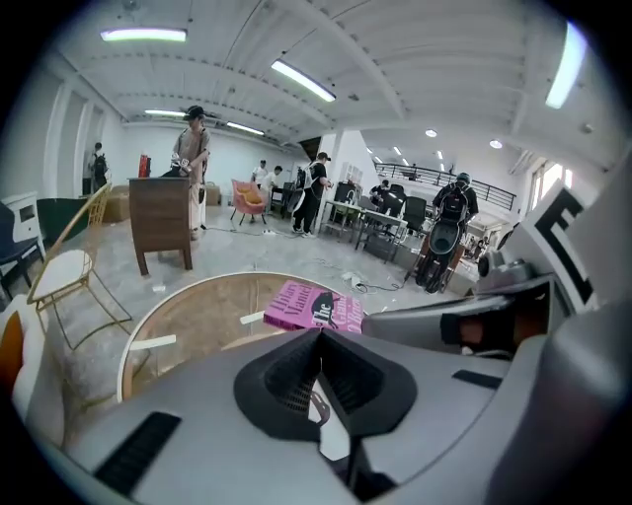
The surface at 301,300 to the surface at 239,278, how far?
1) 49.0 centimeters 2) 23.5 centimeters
2
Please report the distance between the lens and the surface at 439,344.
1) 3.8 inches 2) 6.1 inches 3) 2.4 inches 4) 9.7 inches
3
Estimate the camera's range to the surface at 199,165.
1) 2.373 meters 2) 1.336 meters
2
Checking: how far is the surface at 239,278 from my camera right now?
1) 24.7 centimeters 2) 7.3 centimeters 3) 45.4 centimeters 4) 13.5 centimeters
3
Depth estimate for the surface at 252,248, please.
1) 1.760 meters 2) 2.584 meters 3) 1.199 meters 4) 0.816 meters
1
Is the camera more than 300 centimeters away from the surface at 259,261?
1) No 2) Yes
1
